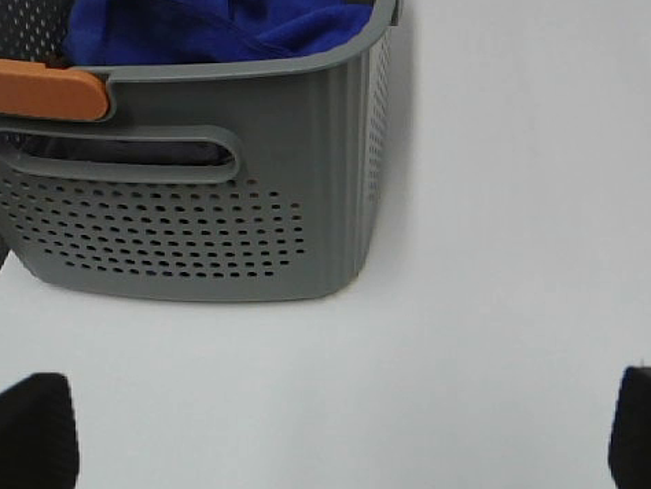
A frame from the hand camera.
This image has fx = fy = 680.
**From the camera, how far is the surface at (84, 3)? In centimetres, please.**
49.9

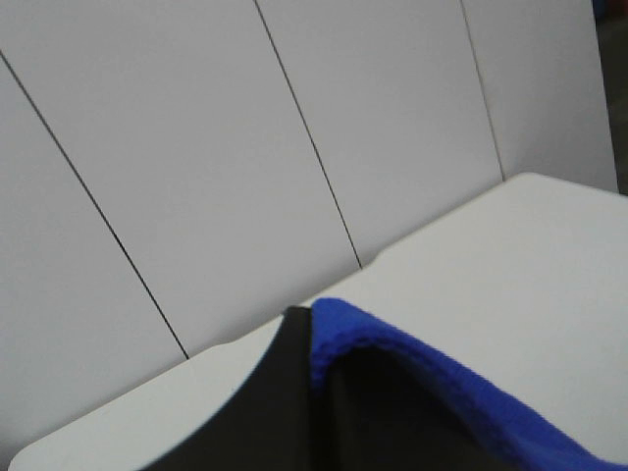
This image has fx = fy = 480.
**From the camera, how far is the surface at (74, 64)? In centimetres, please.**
58.8

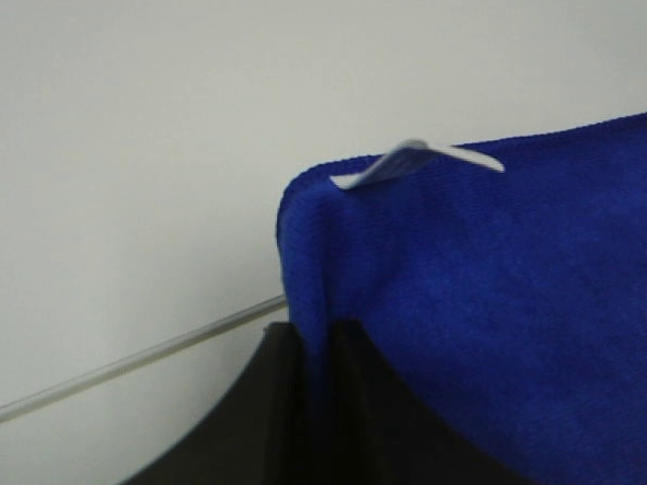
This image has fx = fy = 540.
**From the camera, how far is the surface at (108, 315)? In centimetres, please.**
16.3

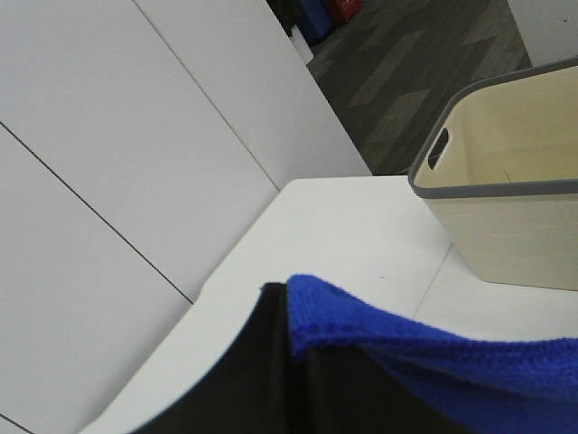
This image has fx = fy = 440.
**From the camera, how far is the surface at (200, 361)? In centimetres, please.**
93.0

